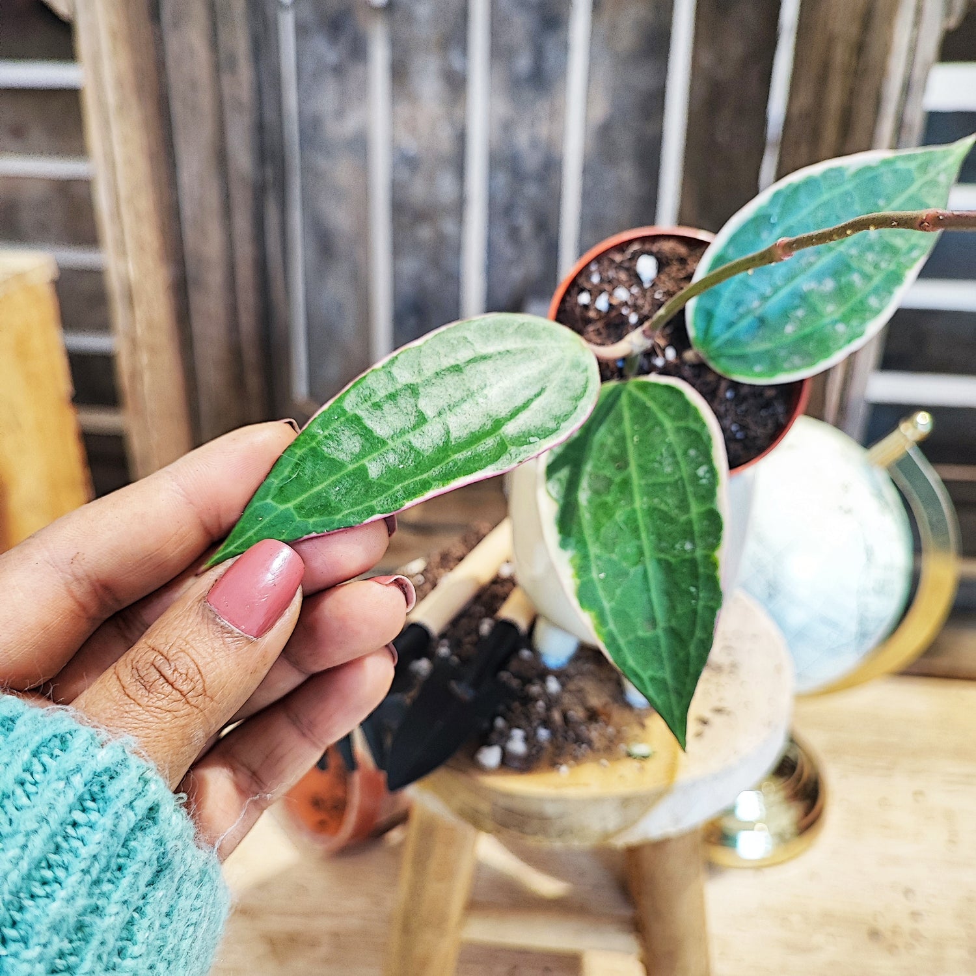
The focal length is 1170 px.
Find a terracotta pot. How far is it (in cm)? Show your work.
Pixel: (693, 236)
Opposite edges: (601, 242), (794, 421)
Apparent size = √((794 - 601)² + (421 - 242)²) = 263 px
Real size ≈ 9.5 cm
Distance = focal length · real size / apparent size = 1170 · 9.5 / 263 = 42.3 cm
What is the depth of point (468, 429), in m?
0.355
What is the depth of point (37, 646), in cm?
39.9
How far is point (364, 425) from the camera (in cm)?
35.7
